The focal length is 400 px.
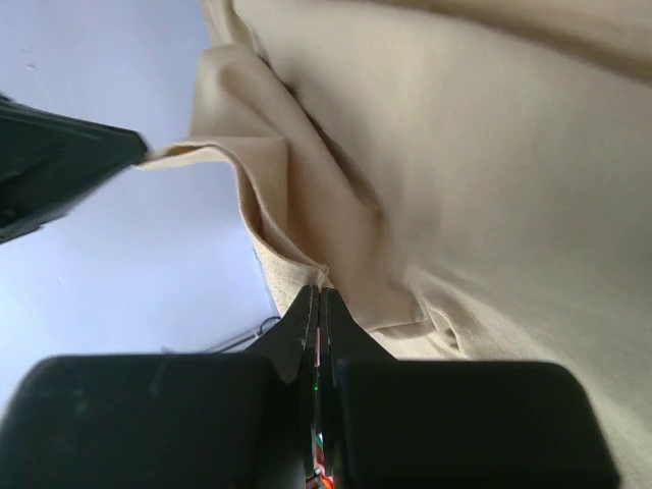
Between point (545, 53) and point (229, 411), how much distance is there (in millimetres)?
98

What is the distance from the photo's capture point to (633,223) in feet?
0.28

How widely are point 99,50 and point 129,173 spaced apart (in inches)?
5.93

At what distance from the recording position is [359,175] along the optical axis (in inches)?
7.55

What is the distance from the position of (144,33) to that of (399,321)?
0.42 m

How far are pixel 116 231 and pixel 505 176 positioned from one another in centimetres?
56.3

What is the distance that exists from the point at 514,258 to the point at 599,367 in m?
0.04

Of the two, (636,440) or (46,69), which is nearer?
(636,440)

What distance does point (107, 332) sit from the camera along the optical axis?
66.0 cm

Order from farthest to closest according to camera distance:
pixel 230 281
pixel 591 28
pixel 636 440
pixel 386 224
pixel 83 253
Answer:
pixel 230 281 > pixel 83 253 > pixel 386 224 > pixel 636 440 > pixel 591 28

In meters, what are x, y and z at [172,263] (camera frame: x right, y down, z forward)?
(-0.248, 0.031, 0.638)

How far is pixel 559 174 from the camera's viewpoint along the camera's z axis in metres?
0.10

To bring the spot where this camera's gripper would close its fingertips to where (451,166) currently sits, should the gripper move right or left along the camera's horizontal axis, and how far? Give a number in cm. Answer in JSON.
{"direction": "right", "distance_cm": 4.5}

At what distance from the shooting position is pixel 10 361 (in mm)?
607

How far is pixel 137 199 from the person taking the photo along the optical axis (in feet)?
1.77

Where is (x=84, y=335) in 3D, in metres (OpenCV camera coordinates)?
(-0.395, 0.148, 0.641)

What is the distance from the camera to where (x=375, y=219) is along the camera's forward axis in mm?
188

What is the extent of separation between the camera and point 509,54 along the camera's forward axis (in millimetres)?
97

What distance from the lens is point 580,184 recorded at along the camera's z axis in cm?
9.4

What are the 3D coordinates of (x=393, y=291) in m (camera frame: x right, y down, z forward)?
(0.031, 0.023, 0.190)

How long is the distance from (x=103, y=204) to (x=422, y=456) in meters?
0.58

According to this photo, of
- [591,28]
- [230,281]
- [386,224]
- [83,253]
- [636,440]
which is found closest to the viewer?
[591,28]

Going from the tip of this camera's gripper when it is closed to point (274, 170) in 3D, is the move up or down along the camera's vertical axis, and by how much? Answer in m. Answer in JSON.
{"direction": "up", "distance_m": 0.052}

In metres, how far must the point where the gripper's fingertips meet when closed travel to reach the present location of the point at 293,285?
0.02

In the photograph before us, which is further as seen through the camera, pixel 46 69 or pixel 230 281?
pixel 230 281

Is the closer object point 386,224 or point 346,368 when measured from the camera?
point 346,368

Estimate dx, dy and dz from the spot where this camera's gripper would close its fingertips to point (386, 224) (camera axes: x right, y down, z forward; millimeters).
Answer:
(30, -27, 37)
